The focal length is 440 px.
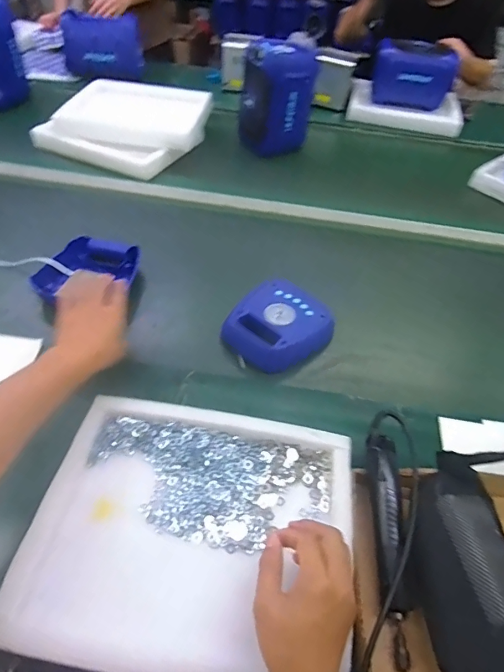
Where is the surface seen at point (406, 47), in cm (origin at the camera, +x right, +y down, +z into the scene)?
(47.3, -88.3, 133.7)

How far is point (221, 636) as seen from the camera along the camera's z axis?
437 mm

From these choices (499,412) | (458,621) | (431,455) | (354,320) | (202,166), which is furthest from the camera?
(202,166)

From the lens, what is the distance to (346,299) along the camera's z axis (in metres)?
0.869

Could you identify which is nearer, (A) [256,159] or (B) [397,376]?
(B) [397,376]

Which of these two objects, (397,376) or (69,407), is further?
(397,376)

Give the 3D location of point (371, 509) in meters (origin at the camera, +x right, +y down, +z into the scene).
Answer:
(0.148, 0.215, 0.543)

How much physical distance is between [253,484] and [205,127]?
1033 mm

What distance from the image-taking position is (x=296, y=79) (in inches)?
42.46

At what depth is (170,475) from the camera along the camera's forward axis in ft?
1.830

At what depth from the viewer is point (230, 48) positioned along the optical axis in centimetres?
136.4

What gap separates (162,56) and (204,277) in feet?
4.642

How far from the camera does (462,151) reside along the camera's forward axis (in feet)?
4.341

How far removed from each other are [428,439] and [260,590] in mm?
340

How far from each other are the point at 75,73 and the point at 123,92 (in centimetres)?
36.0

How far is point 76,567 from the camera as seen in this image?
47.6 centimetres

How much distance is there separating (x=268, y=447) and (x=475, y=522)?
263mm

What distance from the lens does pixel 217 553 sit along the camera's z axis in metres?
0.502

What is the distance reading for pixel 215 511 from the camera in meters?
0.530

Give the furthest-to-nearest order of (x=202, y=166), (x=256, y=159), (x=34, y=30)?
(x=34, y=30) > (x=256, y=159) > (x=202, y=166)

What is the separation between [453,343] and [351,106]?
0.966m

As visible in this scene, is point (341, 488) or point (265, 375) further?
point (265, 375)

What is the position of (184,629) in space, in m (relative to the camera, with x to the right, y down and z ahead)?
(-0.069, 0.297, 0.444)
